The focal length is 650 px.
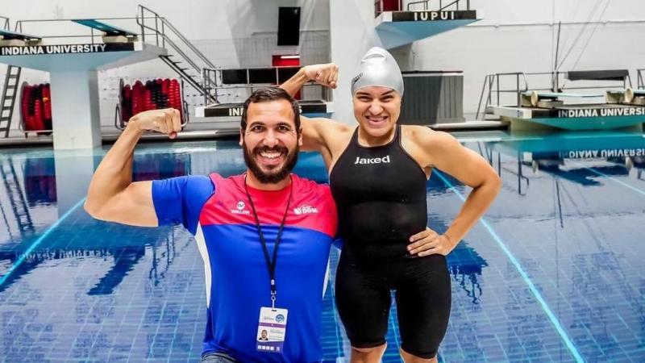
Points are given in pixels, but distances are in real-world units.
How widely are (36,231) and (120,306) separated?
259cm

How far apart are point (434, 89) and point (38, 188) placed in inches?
363

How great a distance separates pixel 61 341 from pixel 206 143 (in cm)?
1125

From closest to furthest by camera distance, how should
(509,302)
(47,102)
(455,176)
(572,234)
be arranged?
(455,176), (509,302), (572,234), (47,102)

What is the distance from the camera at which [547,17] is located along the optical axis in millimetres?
17297

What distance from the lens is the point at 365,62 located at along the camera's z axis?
2.23 m

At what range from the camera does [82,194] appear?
8.20 meters

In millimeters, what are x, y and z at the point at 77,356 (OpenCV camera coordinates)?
(-1239, 888, 3285)

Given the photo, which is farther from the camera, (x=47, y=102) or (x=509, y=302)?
(x=47, y=102)

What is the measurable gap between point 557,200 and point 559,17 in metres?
11.8

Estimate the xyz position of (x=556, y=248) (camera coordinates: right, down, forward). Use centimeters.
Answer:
(186, 53, 514)

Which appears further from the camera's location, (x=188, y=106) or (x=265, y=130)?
(x=188, y=106)

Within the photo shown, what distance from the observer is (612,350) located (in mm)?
3232

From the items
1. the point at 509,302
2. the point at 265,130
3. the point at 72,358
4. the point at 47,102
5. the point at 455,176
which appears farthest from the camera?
the point at 47,102

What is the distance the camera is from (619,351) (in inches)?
127

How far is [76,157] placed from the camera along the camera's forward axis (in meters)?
12.3

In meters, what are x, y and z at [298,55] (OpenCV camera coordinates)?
(-0.61, -3.21, 16.50)

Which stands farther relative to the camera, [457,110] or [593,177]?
[457,110]

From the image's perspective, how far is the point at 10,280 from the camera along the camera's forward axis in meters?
4.64

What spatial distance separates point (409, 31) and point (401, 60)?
3.56 m

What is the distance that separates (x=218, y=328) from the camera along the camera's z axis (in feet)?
5.96

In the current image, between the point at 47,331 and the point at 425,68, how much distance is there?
48.4ft

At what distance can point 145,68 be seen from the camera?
16.8 meters
